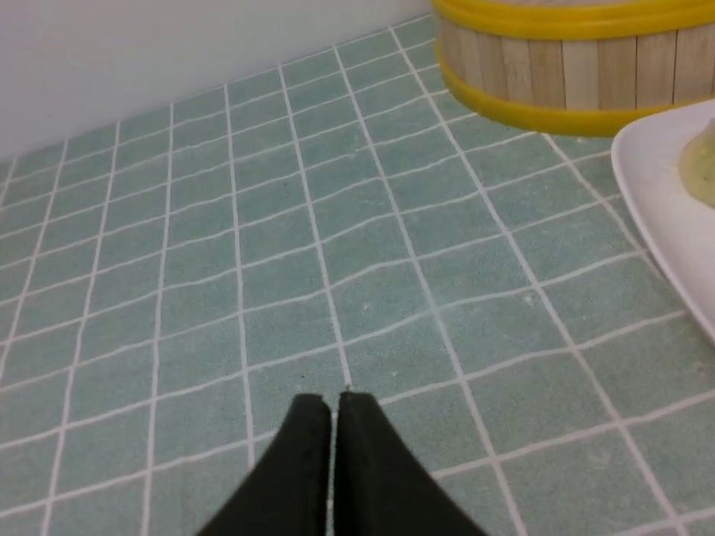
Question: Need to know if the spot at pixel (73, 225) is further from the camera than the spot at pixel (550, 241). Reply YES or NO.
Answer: YES

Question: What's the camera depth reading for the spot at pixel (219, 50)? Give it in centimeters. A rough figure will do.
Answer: The spot at pixel (219, 50) lies at roughly 55 cm from the camera.

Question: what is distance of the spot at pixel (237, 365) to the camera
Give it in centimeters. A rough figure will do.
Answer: The spot at pixel (237, 365) lies at roughly 32 cm from the camera.

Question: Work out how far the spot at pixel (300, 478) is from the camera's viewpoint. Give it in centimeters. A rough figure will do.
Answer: The spot at pixel (300, 478) is at a depth of 8 cm.

